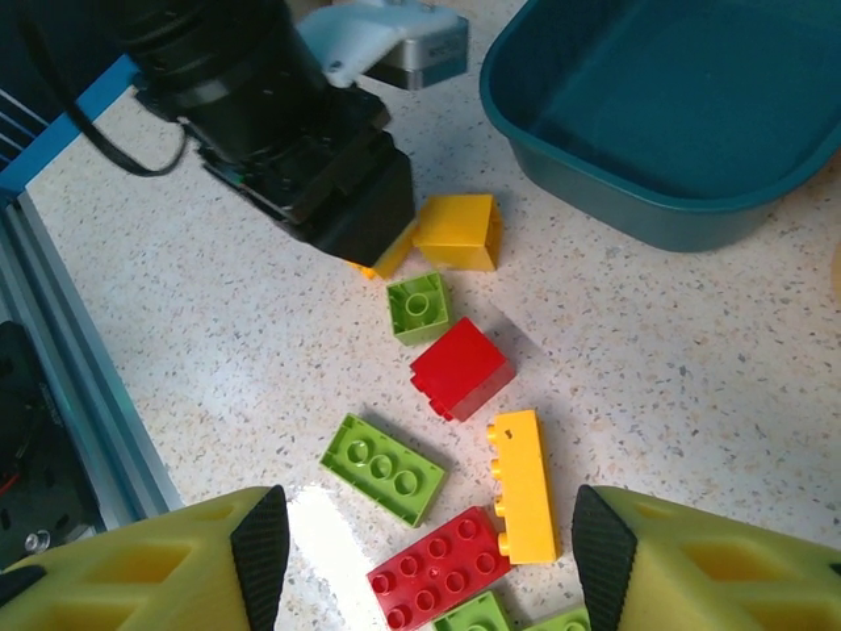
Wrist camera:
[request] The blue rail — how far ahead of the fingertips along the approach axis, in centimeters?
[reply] Approx. 24.1 cm.
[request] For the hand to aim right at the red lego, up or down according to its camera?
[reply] Down.
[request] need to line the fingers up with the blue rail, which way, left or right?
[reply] Left.
